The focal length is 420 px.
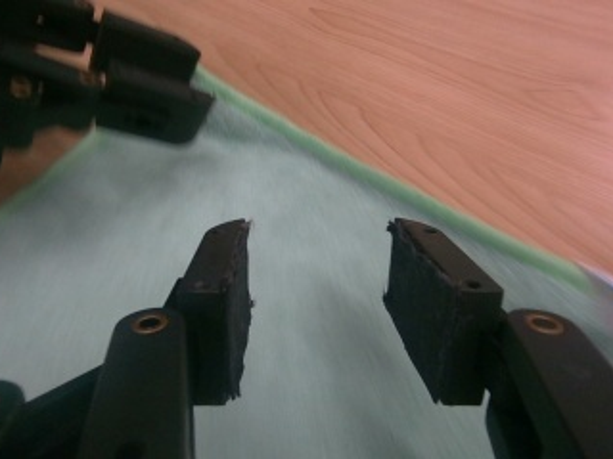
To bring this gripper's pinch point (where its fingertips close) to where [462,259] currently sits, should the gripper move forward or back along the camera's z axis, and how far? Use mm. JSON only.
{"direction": "back", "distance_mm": 30}

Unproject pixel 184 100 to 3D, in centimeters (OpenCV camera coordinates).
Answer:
(-4.3, -4.6, 14.6)

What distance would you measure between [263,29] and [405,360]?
0.19 meters

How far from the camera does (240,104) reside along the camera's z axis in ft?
0.65

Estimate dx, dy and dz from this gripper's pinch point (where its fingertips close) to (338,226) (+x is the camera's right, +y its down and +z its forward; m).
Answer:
(0.009, -0.007, 0.045)

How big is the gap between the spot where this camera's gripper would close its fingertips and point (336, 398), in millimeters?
47

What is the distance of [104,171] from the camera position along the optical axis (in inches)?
7.15

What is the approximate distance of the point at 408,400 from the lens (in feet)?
0.41

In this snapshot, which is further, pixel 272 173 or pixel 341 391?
pixel 272 173

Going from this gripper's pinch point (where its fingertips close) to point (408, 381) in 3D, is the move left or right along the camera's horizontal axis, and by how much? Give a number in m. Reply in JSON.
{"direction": "right", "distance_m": 0.028}

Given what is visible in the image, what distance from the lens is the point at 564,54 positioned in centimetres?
20.1

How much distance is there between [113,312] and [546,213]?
6.31 inches

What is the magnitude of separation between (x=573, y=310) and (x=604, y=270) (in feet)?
0.07

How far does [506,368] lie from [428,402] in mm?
64

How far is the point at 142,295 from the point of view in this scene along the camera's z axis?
0.15 metres

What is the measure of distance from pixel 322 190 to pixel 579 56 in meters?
0.14

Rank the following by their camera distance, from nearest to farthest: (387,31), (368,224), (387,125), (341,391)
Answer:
1. (341,391)
2. (368,224)
3. (387,125)
4. (387,31)

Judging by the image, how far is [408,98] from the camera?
0.19 m

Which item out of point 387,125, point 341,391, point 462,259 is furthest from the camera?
point 387,125

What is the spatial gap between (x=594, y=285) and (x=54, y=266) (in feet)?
0.63

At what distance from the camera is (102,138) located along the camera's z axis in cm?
19.3

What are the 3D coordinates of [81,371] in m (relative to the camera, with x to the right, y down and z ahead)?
(-0.075, 0.047, 0.134)

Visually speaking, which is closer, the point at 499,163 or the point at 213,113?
the point at 499,163

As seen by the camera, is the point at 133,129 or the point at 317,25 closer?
the point at 133,129

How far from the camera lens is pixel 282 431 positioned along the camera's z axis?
121mm

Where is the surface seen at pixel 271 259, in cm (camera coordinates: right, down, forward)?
(-1.3, 1.1, 15.3)

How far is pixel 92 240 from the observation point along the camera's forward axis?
0.532ft
